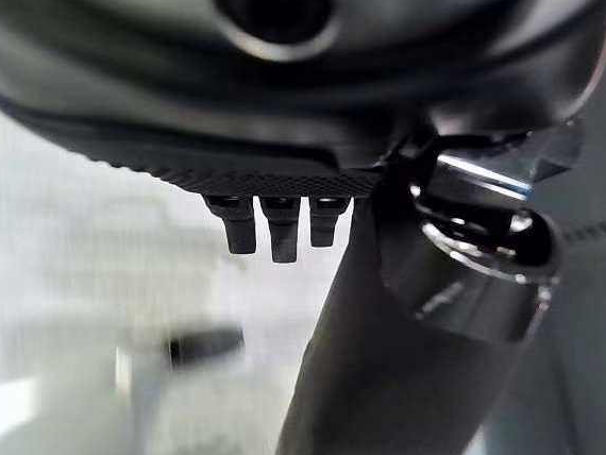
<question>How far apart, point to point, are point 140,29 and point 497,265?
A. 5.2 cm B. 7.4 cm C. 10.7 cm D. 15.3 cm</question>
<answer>B</answer>
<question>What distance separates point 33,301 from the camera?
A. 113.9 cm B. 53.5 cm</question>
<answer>B</answer>
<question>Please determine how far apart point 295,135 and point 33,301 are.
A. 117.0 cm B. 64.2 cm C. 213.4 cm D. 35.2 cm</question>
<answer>B</answer>
